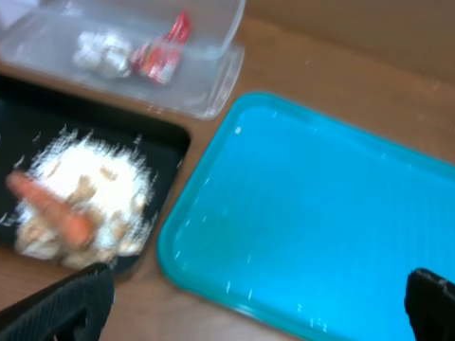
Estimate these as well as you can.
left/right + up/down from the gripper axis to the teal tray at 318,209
The alignment correction needed for the teal tray at 318,209 in the gripper's own frame is 7.1 cm to the right and 14.0 cm down.

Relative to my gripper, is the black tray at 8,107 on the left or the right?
I'd say left.

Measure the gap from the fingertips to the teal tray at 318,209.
It measures 29.8 cm.

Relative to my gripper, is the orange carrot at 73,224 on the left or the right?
It's left for the orange carrot.

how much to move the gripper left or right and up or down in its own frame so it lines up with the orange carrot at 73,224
It's 16.8 cm to the left and 9.2 cm down in the gripper's frame.

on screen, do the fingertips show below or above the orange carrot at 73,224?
The fingertips appear below the orange carrot at 73,224 in the picture.

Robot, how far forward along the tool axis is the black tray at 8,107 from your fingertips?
Close to 29.8 cm.

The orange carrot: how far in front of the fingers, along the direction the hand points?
15.5 cm in the pointing direction.

